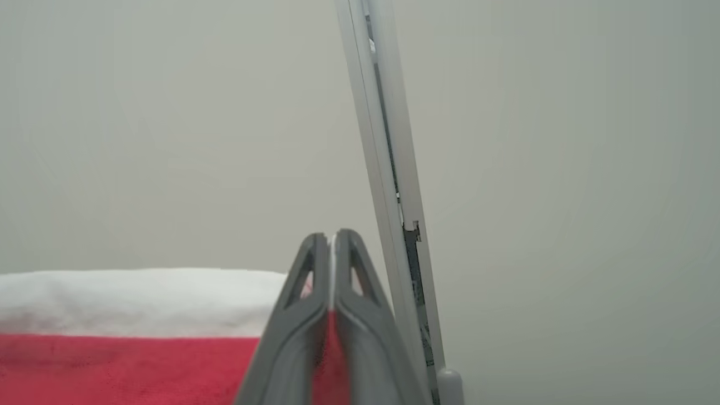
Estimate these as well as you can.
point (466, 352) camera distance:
67.8 cm
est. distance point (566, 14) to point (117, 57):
67.1 cm
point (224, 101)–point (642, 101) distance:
57.9 cm
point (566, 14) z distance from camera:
53.2 cm
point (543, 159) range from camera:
58.1 cm
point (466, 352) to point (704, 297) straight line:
33.2 cm
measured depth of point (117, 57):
65.5 cm
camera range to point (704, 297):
58.1 cm
